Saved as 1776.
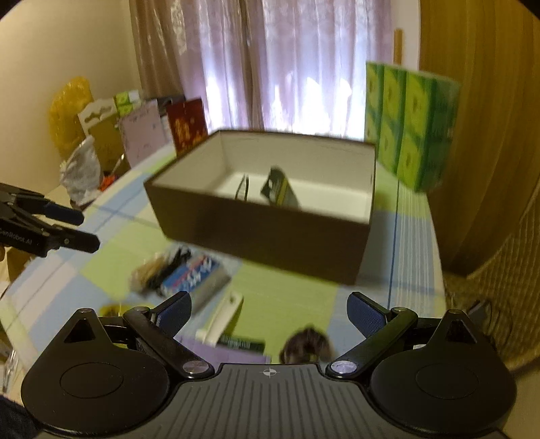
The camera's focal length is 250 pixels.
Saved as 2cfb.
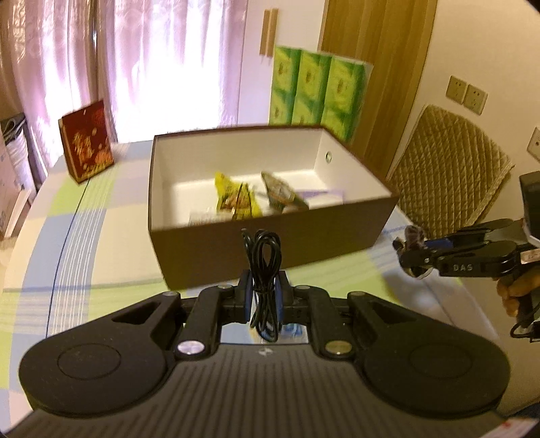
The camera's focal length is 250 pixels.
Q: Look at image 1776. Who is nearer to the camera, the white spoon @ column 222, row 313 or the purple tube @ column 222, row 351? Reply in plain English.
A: The purple tube is nearer.
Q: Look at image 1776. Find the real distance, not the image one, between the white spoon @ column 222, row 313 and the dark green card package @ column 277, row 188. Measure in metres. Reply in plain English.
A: ~0.204 m
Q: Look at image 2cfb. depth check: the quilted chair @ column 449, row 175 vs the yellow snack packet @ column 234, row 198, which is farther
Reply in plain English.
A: The quilted chair lies farther out.
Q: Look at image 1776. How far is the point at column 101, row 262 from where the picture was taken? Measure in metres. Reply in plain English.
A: Close to 0.397 m.
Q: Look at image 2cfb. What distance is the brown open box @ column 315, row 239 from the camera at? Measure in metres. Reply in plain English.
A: 0.329 m from the camera.
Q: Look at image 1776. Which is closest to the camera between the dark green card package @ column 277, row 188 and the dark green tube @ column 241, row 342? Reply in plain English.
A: The dark green tube sits closer.
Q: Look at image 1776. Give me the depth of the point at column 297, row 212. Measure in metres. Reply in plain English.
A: I'd estimate 0.280 m.
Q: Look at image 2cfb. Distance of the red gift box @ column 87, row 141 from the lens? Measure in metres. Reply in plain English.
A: Roughly 0.411 m from the viewpoint.
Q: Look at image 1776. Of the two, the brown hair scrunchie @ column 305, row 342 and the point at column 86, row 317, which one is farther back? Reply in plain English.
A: The brown hair scrunchie @ column 305, row 342, by depth.
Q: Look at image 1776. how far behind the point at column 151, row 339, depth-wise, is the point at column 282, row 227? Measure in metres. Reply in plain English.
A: I'd say 0.238 m.
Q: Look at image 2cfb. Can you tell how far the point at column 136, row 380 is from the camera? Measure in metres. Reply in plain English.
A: That's 0.043 m.
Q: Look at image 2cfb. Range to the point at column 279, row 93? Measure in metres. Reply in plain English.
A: 0.639 m or so.
